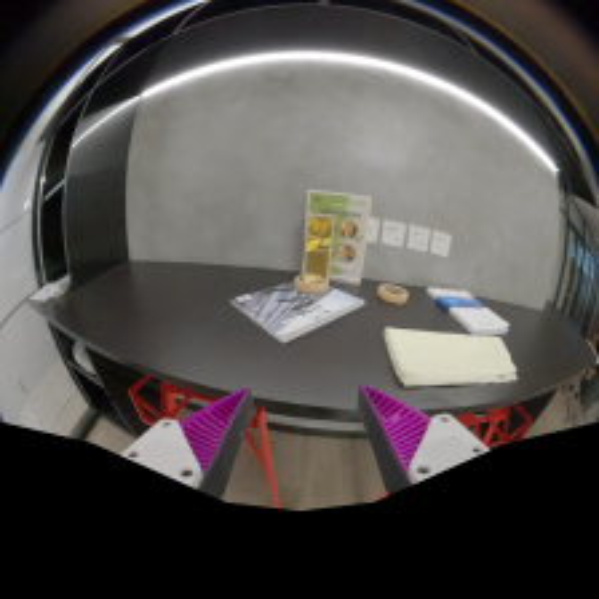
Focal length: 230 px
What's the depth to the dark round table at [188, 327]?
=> 49.8 cm
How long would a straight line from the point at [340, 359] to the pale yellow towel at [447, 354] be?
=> 24.7 cm
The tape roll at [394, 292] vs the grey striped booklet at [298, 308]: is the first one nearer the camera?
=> Nope
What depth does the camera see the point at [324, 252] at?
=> 67.4 cm
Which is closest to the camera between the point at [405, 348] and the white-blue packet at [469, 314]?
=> The point at [405, 348]
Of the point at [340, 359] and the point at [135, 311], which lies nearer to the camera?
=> The point at [340, 359]
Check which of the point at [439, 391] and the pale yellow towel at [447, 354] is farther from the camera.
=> The pale yellow towel at [447, 354]
